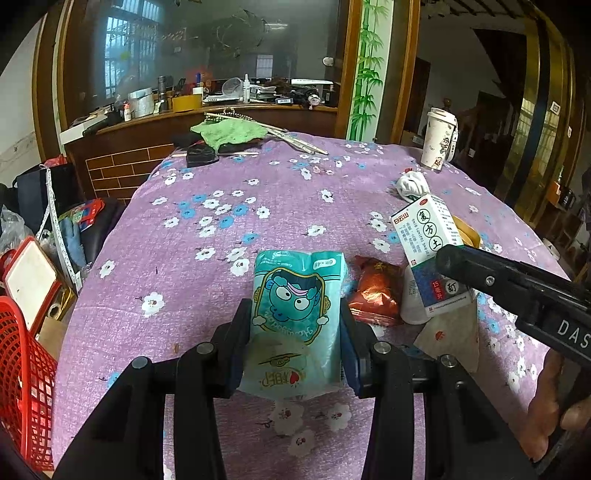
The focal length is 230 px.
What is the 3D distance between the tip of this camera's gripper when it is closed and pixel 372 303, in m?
0.075

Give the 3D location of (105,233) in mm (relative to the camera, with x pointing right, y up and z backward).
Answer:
(-690, 43, -620)

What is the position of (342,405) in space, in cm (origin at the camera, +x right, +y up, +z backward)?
(3.3, -10.9, -12.4)

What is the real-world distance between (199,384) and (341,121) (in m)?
0.883

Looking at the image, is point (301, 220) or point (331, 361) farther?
point (301, 220)

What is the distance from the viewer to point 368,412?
0.119 meters

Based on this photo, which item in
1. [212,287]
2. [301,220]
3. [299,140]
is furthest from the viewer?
[299,140]

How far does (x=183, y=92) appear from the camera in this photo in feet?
2.107

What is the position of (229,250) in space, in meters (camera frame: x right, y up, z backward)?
(-0.067, -0.005, -0.231)

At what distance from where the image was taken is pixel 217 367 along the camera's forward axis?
0.071m

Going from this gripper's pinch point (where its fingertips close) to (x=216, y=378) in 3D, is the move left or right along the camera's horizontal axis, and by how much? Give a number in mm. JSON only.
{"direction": "left", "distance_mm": 27}

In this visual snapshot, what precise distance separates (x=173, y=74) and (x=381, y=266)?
987mm

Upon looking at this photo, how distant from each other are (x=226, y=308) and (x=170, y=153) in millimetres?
726

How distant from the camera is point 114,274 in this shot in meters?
0.183

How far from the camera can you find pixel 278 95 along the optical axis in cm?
67.8

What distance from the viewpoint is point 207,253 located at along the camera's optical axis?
22.6cm

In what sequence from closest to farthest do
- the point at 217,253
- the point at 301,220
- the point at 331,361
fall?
the point at 331,361, the point at 217,253, the point at 301,220

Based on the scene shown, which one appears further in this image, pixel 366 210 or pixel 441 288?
pixel 366 210

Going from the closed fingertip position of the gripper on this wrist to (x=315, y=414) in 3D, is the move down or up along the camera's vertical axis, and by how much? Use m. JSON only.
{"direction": "down", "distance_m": 0.076}

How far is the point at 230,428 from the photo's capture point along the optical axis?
106 mm

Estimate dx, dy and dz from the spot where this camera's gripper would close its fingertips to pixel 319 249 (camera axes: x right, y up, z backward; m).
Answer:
(0.028, 0.030, -0.113)

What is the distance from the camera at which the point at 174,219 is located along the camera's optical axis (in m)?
0.264

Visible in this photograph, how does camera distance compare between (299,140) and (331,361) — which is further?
(299,140)

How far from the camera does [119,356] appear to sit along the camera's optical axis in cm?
12.5

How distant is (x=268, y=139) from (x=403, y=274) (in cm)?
47.1

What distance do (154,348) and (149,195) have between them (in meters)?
0.253

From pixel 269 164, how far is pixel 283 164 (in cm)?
2.6
